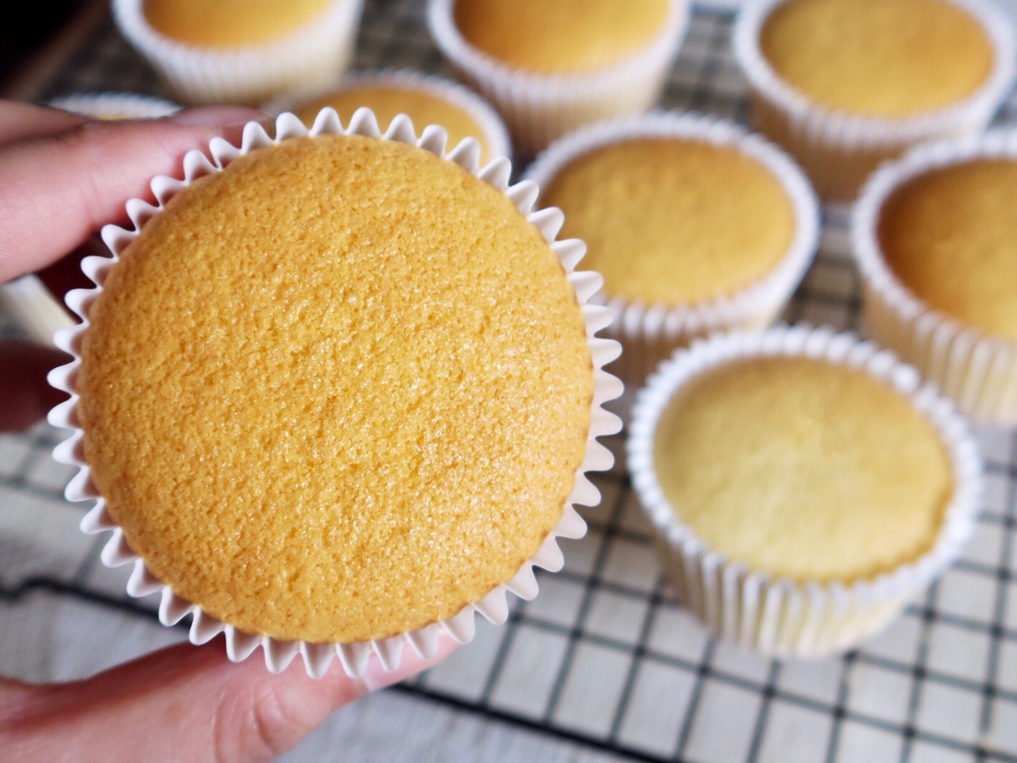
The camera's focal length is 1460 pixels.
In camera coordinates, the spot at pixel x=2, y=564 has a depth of 261 mm.
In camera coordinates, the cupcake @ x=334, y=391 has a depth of 170 mm.
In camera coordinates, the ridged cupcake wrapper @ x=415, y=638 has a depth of 180 mm.
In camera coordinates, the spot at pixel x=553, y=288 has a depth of 178 mm.
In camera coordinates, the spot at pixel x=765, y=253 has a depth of 267 mm.
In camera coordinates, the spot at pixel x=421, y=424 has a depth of 170 mm.
